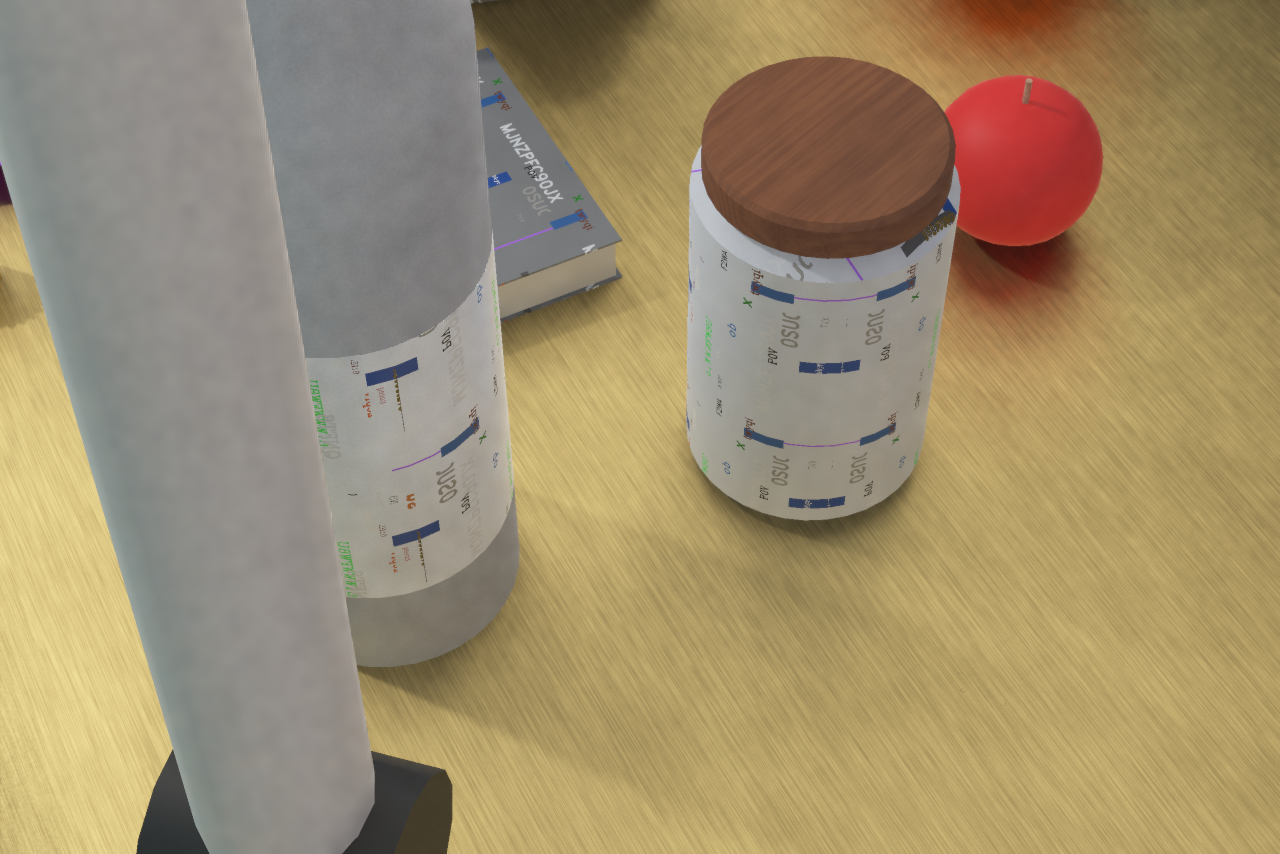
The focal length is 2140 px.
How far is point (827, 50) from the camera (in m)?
0.894
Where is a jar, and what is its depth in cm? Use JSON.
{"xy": [817, 284], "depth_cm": 64.2}
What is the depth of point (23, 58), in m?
0.326
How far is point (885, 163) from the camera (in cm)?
64.4
